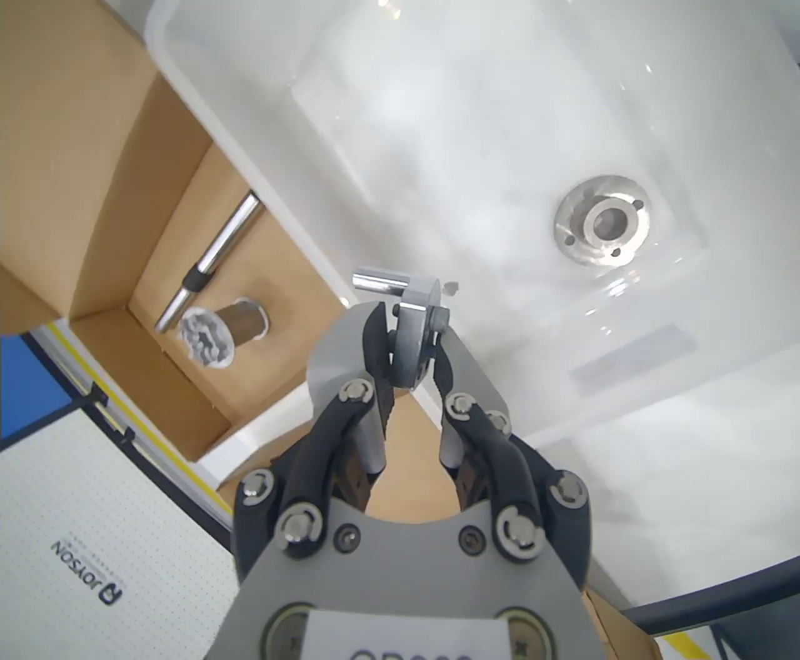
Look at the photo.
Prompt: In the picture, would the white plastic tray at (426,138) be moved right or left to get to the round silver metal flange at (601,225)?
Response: right

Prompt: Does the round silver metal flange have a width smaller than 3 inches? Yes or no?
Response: Yes

